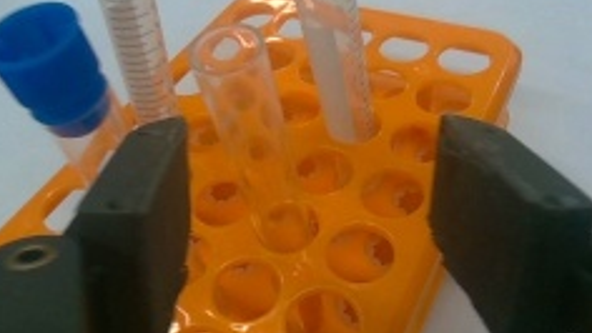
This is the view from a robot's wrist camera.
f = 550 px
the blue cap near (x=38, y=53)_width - 0.014 m
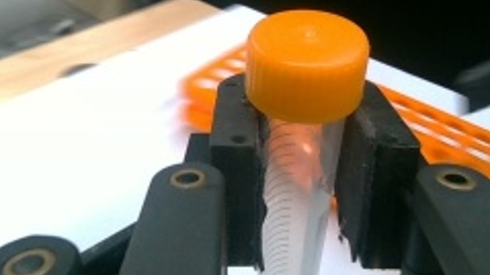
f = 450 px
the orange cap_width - 0.023 m
